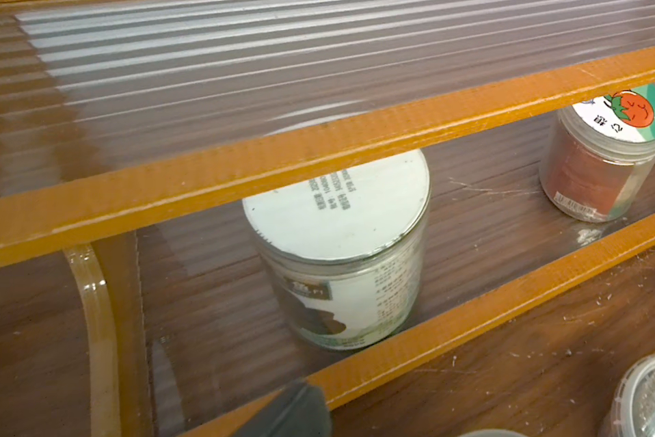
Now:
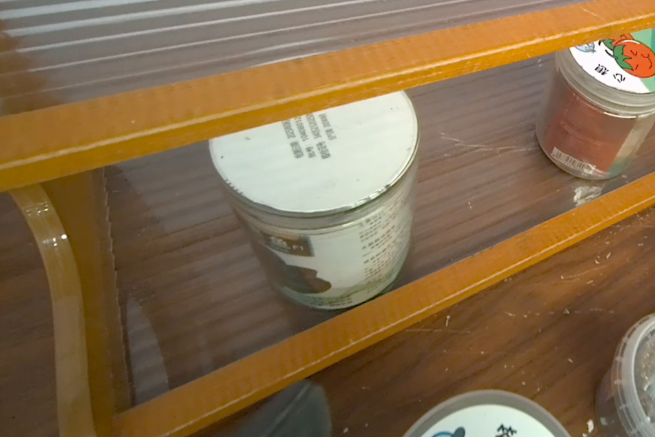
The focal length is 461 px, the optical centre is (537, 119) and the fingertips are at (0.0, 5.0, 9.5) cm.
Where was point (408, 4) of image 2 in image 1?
[423, 68]
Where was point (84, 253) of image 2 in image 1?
[118, 297]
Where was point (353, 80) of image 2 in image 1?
[374, 141]
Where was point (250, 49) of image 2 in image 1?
[282, 113]
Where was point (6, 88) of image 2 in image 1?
[68, 155]
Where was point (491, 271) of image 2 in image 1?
[496, 312]
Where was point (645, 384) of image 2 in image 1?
[643, 425]
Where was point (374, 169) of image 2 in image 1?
[390, 218]
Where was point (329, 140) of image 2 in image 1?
[349, 192]
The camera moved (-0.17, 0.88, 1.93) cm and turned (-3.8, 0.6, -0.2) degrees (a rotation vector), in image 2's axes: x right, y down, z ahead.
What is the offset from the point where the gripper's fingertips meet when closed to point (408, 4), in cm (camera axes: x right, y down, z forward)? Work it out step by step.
In image 1: (423, 68)
Lens distortion: small, but non-square pixels can throw off triangulation
Estimated depth ~ 20.5 cm
Right of the camera ~ -5.8 cm
Down from the camera ~ -4.8 cm
From the fingertips = (right, down, depth) - fingertips = (-5.8, -4.8, 20.5) - (0.0, 5.0, 9.5) = (-5.8, -9.8, 11.0) cm
Would closing now pinch that exact spot? no
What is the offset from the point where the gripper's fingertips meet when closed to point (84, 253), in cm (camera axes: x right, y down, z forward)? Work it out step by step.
In image 1: (118, 297)
Lens distortion: small
Without the rotation = (118, 297) rotated by (3.8, -0.6, 0.2) degrees = (118, 263)
Disparity in x = 118 - 84 = 34 px
Pixels from centre = 118 - 537 = -419 px
Depth = (focal length * move right - pixels from centre * move ahead) / disparity = (461 * (-0.17) - (-419) * 1.93) / 34 = (-78.37 - (-808.67)) / 34 = 730.3 / 34 = 21.5 cm
Right of the camera ~ -21.3 cm
Down from the camera ~ 5.8 cm
From the fingertips = (right, down, depth) - fingertips = (-21.3, 5.8, 21.5) - (0.0, 5.0, 9.5) = (-21.3, 0.8, 12.0) cm
Would closing now pinch that exact spot? no
